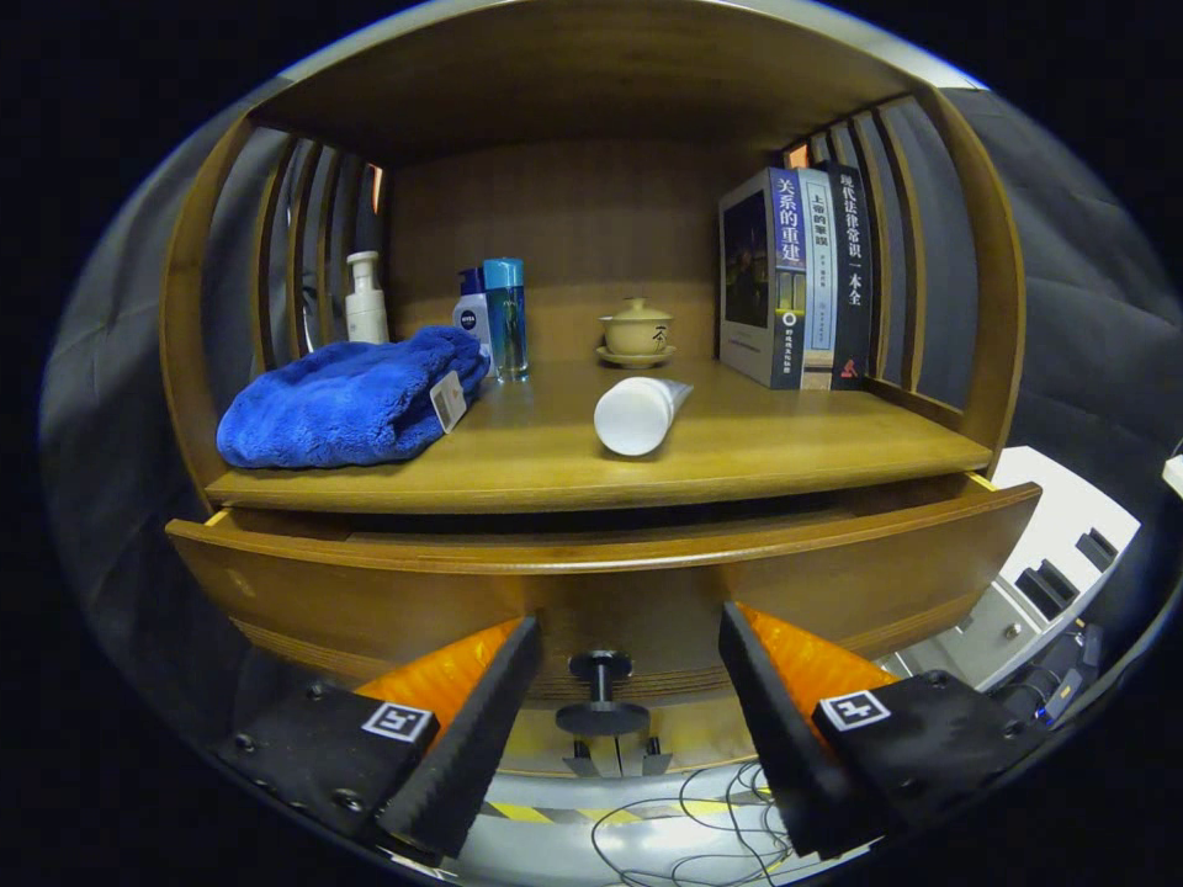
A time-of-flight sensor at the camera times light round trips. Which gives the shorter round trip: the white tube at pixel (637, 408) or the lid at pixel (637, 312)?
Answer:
the white tube
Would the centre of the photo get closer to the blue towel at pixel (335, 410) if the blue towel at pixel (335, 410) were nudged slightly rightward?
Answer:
yes
